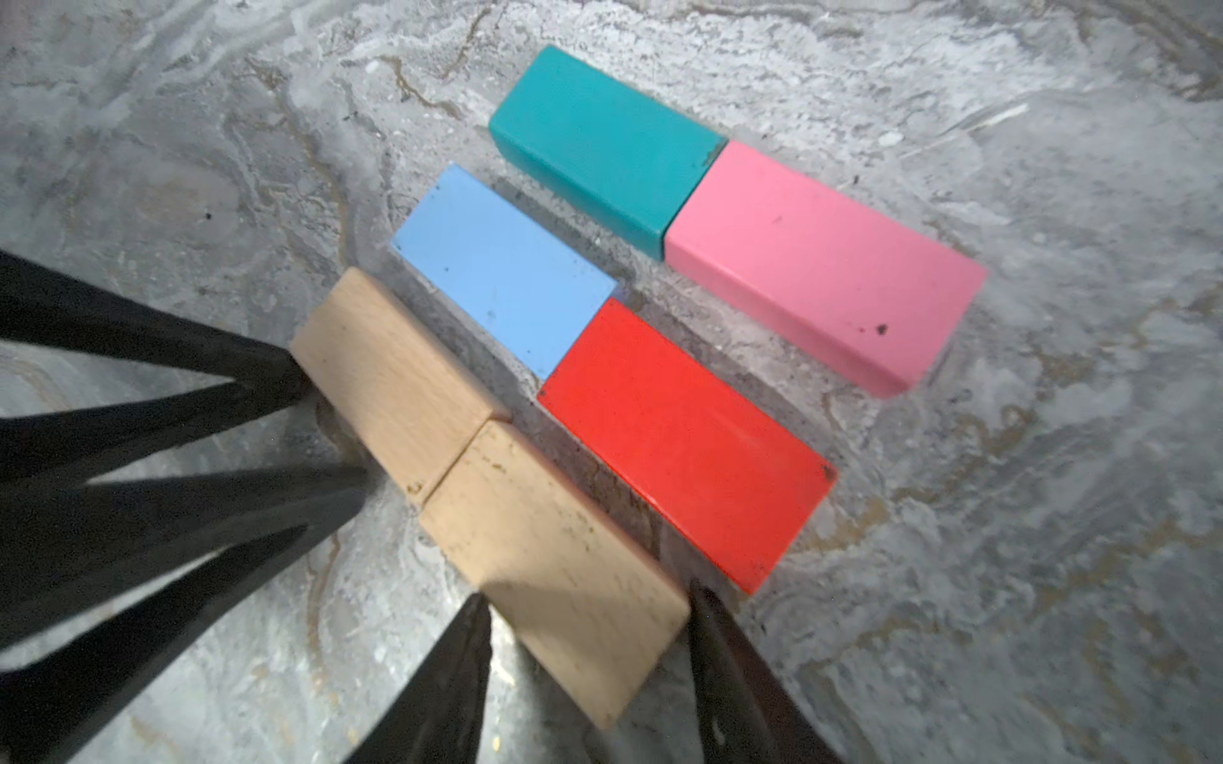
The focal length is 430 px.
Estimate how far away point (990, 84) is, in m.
0.106
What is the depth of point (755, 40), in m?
0.120
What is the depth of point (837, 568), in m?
0.093
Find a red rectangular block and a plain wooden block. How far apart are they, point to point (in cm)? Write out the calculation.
Red rectangular block: at (732, 479), depth ≈ 8.7 cm
Plain wooden block: at (588, 600), depth ≈ 10.0 cm
Difference in the image plane ≈ 4.2 cm
Depth difference = 10.0 - 8.7 = 1.3 cm
Straight-line distance = √(difference in the image plane² + depth difference²) = √(4.2² + 1.3²) = 4.4 cm
